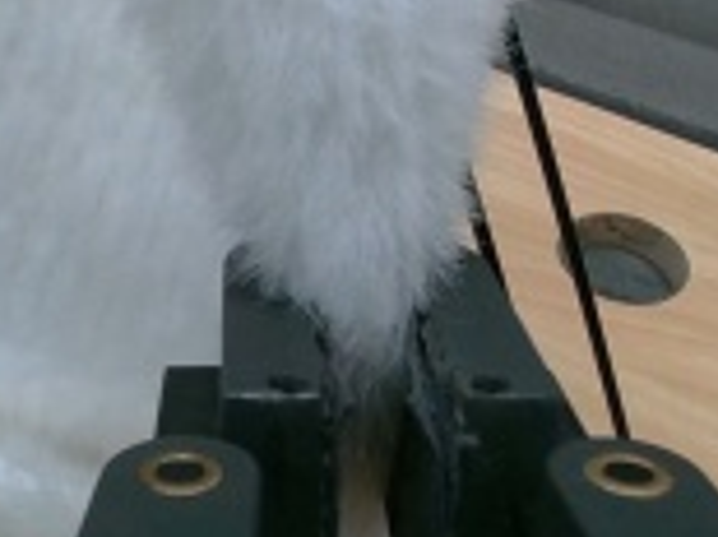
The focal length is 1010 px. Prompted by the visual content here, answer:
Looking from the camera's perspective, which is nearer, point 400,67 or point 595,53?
point 400,67

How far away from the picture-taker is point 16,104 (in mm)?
118

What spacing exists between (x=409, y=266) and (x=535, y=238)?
0.318 metres

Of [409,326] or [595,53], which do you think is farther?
[595,53]

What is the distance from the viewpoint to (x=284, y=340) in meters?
0.089

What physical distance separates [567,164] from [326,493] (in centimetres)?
37.4

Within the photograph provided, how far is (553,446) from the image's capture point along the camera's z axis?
0.080m

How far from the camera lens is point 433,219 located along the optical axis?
9.5 centimetres

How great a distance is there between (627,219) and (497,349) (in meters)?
0.347

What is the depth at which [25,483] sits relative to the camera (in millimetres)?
144

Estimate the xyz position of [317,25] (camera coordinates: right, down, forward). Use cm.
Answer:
(-0.4, -2.1, 8.7)

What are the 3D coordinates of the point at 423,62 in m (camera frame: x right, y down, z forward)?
(0.005, -0.018, 0.090)

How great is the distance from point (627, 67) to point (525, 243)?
3.956 ft

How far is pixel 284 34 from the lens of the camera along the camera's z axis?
8.8 centimetres

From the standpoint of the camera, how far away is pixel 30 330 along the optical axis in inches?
5.56

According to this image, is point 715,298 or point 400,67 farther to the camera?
point 715,298

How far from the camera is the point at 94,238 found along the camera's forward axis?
0.124 meters
